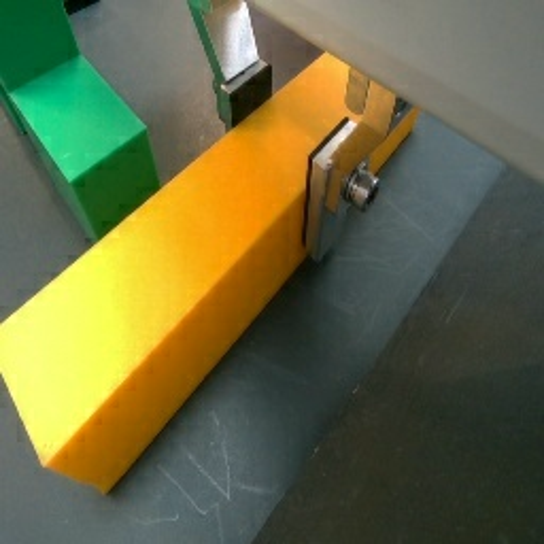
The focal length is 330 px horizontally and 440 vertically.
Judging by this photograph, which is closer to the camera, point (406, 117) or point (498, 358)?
point (498, 358)

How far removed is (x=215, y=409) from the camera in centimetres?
12.1

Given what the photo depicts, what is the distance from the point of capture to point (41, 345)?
0.089 metres

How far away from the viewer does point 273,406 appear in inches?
4.80

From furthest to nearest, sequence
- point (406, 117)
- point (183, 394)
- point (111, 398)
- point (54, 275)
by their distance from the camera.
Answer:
1. point (406, 117)
2. point (54, 275)
3. point (183, 394)
4. point (111, 398)

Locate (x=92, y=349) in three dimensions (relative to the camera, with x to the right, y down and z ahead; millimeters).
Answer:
(-46, 16, 88)

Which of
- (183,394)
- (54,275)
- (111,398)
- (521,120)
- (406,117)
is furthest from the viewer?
(406,117)

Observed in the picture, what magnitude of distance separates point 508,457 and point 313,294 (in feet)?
0.266

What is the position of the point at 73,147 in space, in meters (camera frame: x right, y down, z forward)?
(-0.067, -0.032, 0.114)

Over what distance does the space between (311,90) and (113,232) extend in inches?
3.46

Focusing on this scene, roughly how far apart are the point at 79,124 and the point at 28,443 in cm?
8.7

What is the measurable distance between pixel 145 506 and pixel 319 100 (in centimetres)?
12.8

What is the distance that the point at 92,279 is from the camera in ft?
0.320

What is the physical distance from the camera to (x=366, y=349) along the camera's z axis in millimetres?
132

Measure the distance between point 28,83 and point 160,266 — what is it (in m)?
0.086

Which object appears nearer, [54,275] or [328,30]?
[328,30]

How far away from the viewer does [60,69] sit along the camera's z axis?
132 mm

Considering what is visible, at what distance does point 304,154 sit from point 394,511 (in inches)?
3.44

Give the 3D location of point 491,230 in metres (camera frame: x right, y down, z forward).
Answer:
(0.092, -0.013, 0.134)

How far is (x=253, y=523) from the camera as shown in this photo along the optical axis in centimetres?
10.6

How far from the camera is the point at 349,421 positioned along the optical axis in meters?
0.107

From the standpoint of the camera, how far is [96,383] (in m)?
0.084

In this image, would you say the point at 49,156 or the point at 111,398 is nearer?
the point at 111,398
